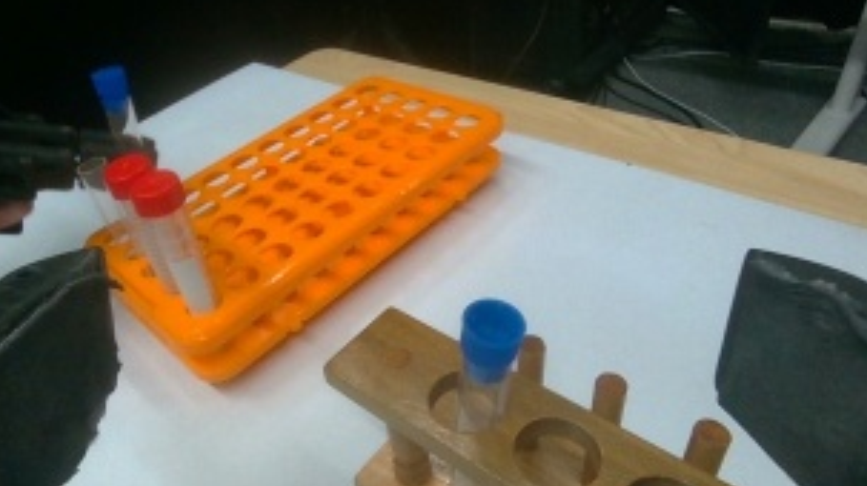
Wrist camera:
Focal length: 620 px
The small blue cap at pixel 493,321 stays where it is. Does the orange rack at pixel 319,198 need to move up or down in the image to get there?
Answer: Down
To bring the orange rack at pixel 319,198 to the small blue cap at pixel 493,321, should the robot move it toward the left or the right side of the image?
Answer: Right
Which way does the orange rack at pixel 319,198 need to move relative to the camera to reach the small blue cap at pixel 493,321, farther or closer?
Answer: Closer
Is the small blue cap at pixel 493,321 more than 2.5 centimeters wide from edge to edge? Yes or no?
Answer: No
